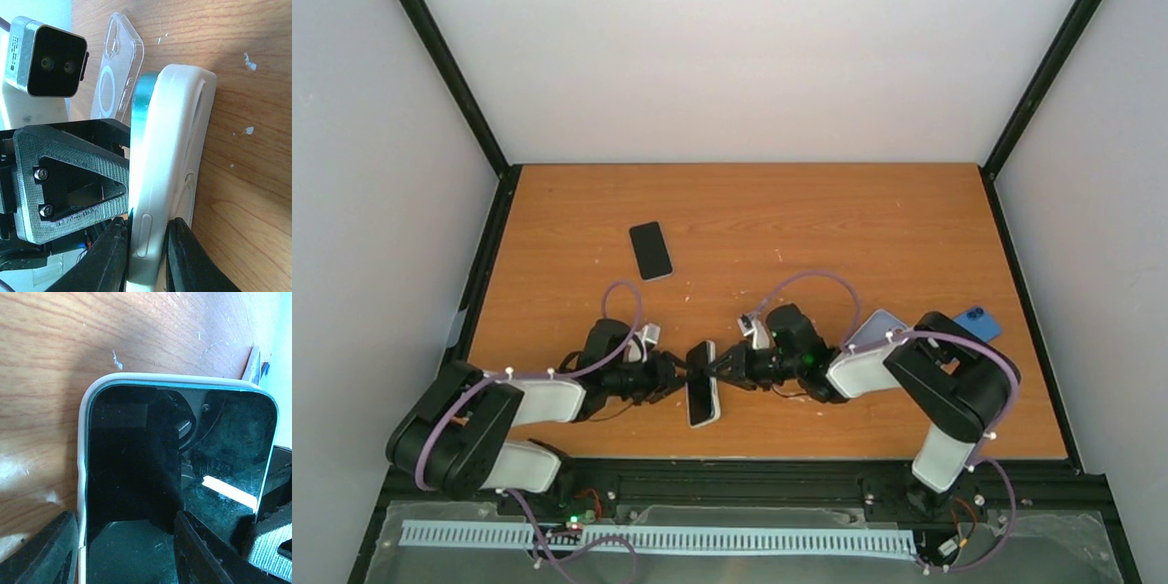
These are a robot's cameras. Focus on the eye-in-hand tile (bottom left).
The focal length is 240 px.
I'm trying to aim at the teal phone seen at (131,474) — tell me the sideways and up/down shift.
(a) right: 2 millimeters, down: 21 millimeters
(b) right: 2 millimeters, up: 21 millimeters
b

